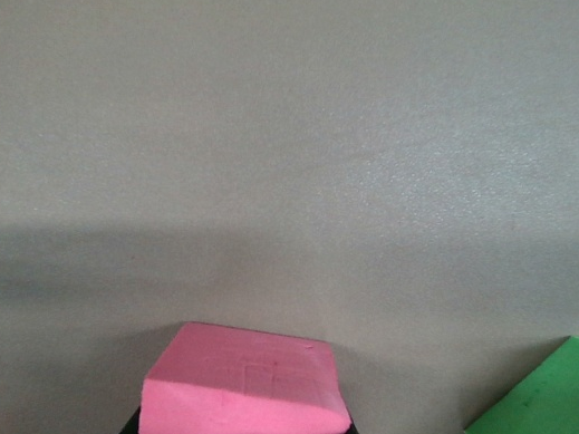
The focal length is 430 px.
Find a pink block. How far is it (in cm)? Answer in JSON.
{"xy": [244, 415], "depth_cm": 12.1}
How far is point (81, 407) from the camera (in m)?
0.183
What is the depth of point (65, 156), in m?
0.174
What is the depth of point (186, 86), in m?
0.171
